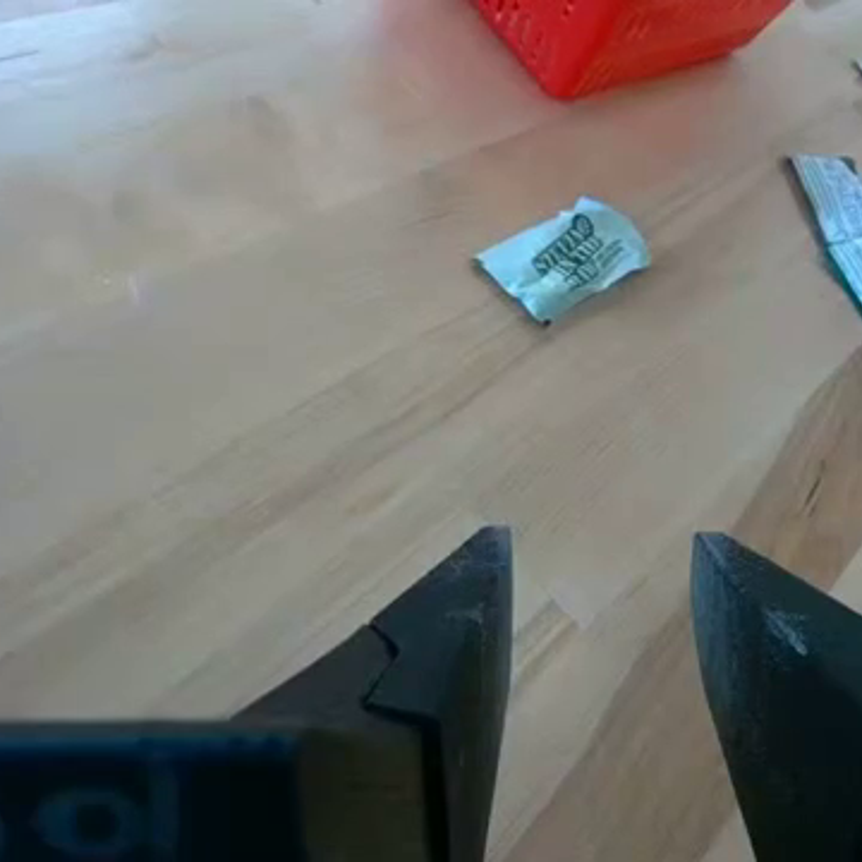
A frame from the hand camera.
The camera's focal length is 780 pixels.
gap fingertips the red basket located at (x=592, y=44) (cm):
21.1
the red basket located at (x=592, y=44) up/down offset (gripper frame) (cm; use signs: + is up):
9.1
